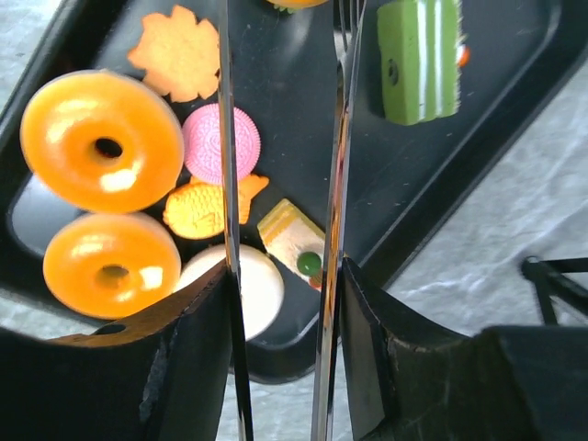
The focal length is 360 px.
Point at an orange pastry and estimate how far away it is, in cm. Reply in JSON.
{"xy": [103, 140], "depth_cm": 17.6}
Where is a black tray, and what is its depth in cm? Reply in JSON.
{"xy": [413, 174], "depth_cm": 25.5}
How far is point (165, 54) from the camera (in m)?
0.173
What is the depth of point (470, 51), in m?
0.229
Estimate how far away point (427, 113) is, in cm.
20.6
